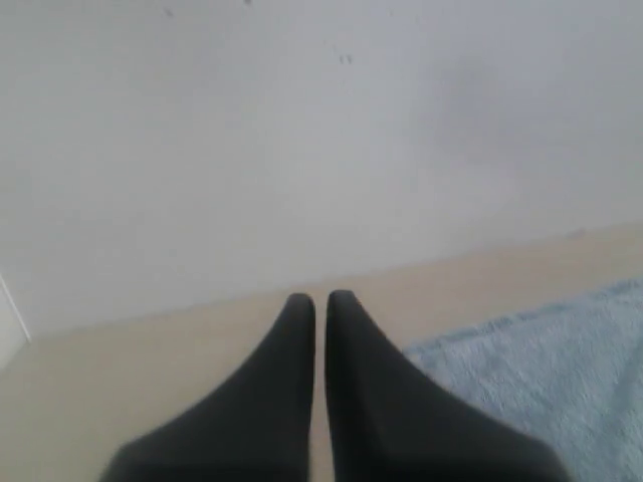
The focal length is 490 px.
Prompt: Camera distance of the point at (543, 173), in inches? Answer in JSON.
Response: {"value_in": 26.7}

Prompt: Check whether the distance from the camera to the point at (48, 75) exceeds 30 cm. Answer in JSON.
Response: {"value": true}

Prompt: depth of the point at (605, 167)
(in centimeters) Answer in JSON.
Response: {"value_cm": 68.3}

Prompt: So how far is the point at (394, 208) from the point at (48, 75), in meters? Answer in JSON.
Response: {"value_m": 0.460}

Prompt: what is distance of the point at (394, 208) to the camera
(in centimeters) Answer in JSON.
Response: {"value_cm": 68.6}

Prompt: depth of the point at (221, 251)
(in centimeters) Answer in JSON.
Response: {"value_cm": 69.2}

